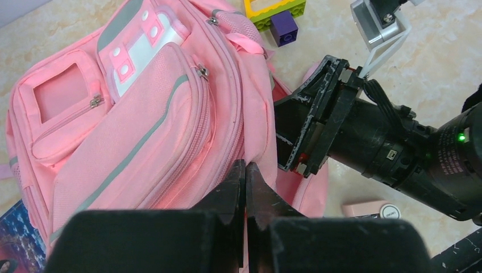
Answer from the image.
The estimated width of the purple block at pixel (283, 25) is 1.6 inches.
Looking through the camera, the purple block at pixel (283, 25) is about 15.1 inches away.
